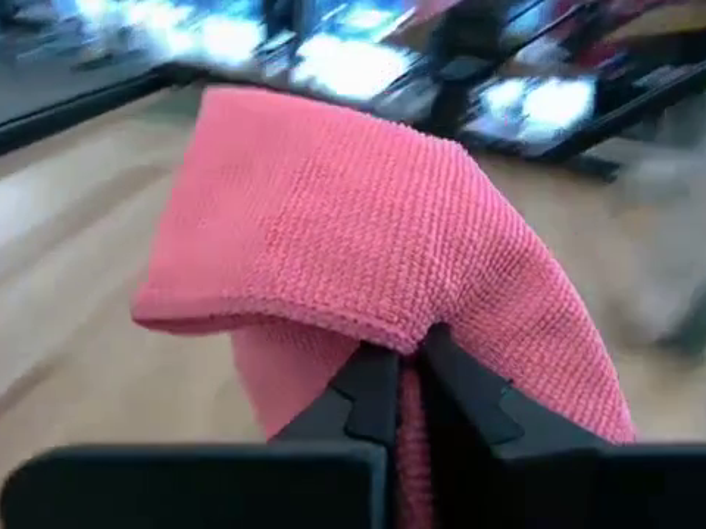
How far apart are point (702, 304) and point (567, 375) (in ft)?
0.843

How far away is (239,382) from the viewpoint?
246 mm

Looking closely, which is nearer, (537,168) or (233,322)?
(233,322)

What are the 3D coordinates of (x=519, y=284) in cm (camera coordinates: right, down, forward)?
(3.7, 0.4, 10.6)

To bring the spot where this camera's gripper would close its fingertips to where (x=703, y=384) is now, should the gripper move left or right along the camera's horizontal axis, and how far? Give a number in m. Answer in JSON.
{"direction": "right", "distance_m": 0.203}

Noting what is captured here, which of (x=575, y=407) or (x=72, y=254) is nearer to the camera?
(x=575, y=407)

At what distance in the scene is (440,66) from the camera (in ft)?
1.862

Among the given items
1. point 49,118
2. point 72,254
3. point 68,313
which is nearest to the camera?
point 68,313

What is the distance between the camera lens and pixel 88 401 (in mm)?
227

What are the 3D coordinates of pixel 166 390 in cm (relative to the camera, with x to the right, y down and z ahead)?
(-9.2, 6.2, 23.7)

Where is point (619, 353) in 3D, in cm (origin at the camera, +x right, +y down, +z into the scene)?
(17.1, 5.7, 30.0)

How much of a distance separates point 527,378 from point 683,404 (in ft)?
0.784

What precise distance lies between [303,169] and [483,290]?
0.047m

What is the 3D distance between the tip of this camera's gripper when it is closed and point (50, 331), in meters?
0.232

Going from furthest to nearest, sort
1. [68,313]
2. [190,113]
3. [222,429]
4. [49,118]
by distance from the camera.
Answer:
[190,113] > [49,118] > [68,313] > [222,429]

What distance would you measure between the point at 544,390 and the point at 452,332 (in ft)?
0.073

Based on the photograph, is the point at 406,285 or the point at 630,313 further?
the point at 630,313

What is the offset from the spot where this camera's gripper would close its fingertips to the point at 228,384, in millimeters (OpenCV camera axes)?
(-76, 41, 136)

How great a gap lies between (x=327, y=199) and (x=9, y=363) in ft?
0.737

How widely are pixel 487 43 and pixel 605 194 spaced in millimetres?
213

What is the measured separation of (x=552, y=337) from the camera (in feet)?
0.335

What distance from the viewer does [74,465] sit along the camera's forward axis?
0.114 ft

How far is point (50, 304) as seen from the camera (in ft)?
0.903

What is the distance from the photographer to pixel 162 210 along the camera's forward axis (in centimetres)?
37.1

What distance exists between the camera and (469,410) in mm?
66

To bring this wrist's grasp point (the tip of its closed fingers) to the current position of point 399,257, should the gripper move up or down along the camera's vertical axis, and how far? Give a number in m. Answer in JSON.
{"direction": "up", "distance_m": 0.021}

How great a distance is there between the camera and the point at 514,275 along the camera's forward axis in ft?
0.347
